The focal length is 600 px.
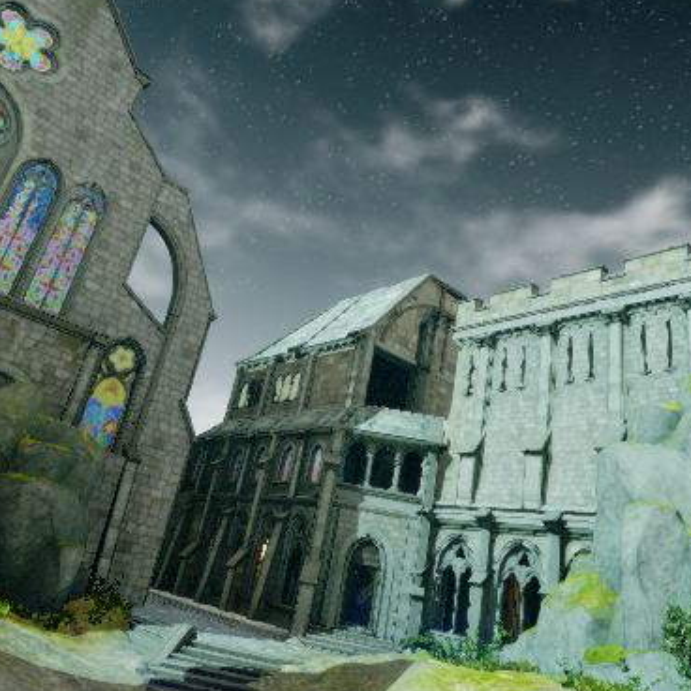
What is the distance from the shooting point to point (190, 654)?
1937cm

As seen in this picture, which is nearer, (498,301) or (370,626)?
(370,626)

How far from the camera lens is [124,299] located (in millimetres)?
29363

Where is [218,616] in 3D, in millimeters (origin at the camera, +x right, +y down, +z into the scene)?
(-5671, 12191, 28194)

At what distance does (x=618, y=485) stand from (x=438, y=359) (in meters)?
17.2

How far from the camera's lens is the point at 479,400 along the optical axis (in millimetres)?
28690

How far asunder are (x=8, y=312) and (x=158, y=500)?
1075 centimetres

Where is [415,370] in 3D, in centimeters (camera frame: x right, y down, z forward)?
(416, 139, 3495)

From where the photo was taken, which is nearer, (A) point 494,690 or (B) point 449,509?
(A) point 494,690

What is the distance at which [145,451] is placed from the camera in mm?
28891

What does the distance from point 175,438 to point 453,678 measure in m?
17.7

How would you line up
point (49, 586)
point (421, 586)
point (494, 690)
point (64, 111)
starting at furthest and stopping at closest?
point (64, 111)
point (421, 586)
point (49, 586)
point (494, 690)

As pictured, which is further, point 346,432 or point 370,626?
point 346,432

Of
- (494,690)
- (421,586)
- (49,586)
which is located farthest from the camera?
(421,586)

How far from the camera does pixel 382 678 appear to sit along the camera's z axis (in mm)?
17784

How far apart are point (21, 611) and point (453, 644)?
15439 mm

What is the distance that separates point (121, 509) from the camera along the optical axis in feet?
88.0

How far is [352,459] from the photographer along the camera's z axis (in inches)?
1325

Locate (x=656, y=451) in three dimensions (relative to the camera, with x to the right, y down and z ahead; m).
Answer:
(10.47, 3.51, 20.18)

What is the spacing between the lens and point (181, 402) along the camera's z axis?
3027 centimetres

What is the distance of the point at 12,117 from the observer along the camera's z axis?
27.1 meters

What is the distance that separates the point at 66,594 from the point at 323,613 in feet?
35.3

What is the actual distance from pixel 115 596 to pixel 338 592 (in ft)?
30.7
